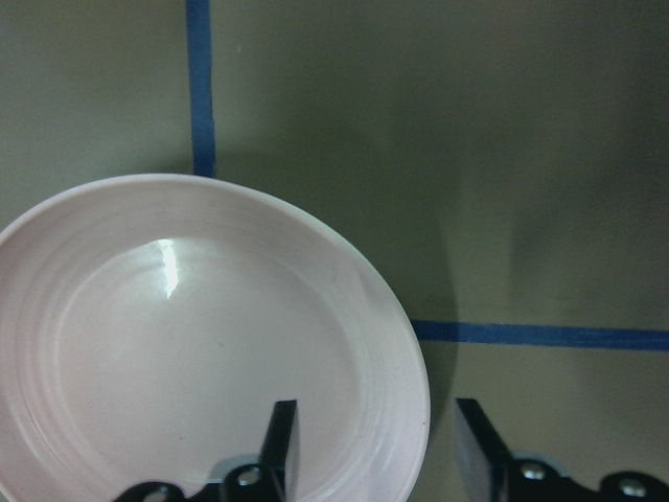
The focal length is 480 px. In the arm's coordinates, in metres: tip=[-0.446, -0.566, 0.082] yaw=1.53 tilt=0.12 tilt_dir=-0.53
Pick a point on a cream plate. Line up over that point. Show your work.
Cream plate: at (172, 303)
Spot straight below the gripper: (371, 345)
Offset right in the picture ≈ -0.097 m
Offset up in the picture ≈ 0.016 m
Picture right, in the arm's axes = (cos(yaw), sin(yaw)) = (cos(1.53), sin(1.53)) = (0.041, 0.999)
Picture up, in the arm's axes = (-sin(yaw), cos(yaw)) = (-0.999, 0.041)
Move = offset right × picture right + offset up × picture up = -0.097 × (0.041, 0.999) + 0.016 × (-0.999, 0.041) = (-0.020, -0.096) m
Target = tip + move = (-0.446, -0.566) + (-0.020, -0.096) = (-0.466, -0.662) m
Distance to move = √((-0.020)² + (-0.096)²) = 0.098 m
Lined up before the move (within 0.02 m)? 0.098 ≥ 0.02, so no
